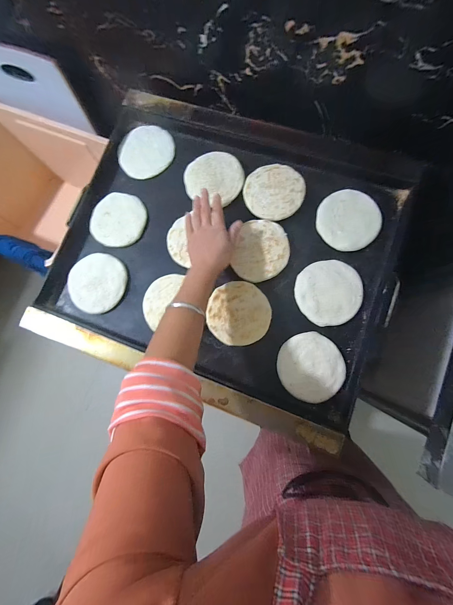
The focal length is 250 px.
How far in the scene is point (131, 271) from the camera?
1.793 feet

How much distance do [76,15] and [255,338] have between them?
742mm

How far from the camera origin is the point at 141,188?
0.574m

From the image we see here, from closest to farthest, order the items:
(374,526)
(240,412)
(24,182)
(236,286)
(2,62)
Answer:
(374,526) < (240,412) < (236,286) < (2,62) < (24,182)

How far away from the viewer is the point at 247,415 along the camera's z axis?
45.7 centimetres

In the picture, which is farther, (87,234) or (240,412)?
(87,234)

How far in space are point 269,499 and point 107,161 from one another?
753 mm

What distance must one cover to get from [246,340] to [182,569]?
35.8 cm

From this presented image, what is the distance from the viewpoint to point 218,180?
54.3cm

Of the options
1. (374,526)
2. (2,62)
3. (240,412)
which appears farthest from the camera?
(2,62)

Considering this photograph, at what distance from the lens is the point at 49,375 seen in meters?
1.660

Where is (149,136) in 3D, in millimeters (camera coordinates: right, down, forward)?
(-180, -388, 587)

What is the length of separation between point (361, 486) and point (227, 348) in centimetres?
30.9

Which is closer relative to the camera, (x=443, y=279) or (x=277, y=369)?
(x=277, y=369)

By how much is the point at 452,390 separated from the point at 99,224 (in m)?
0.804

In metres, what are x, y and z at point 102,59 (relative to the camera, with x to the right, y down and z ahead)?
(-0.284, -0.557, 0.574)

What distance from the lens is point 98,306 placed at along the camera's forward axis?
1.731ft

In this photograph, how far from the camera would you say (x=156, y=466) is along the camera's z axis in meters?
0.212

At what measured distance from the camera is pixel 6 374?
1468mm

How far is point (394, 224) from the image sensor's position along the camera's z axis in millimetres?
511

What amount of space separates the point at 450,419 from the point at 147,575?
0.580m

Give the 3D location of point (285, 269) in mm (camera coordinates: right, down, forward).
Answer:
(122, -68, 519)
